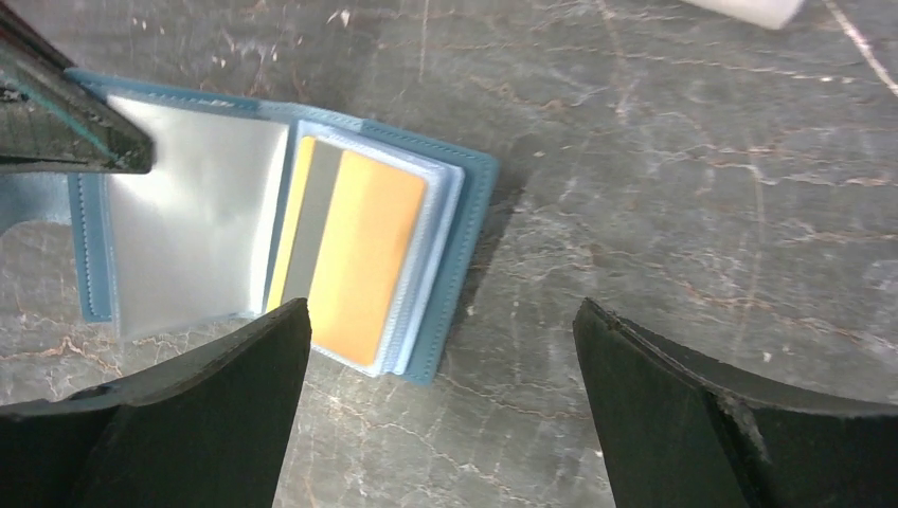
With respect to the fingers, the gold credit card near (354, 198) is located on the left.
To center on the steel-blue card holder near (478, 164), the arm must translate right.
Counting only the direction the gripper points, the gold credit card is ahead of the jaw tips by 0.048 m.
